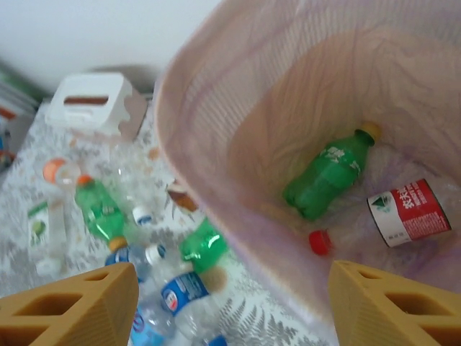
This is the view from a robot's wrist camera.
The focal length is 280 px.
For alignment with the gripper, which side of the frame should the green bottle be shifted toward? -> left
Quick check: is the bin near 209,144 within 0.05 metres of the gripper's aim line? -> yes
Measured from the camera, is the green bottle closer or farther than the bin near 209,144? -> farther
